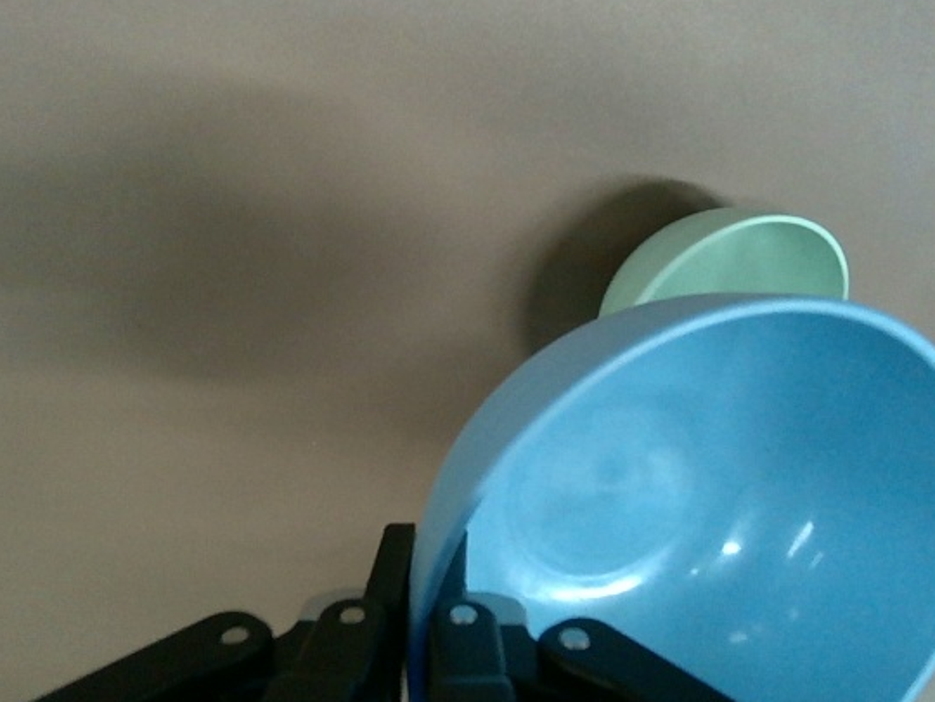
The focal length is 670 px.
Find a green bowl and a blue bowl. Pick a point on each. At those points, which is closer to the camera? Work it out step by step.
Green bowl: pixel (729, 259), depth ≈ 33.1 cm
Blue bowl: pixel (721, 501), depth ≈ 20.1 cm
Depths: 20.1 < 33.1
Closer: blue bowl
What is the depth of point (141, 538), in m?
0.370
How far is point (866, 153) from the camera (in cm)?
35.5
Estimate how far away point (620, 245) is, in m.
0.346
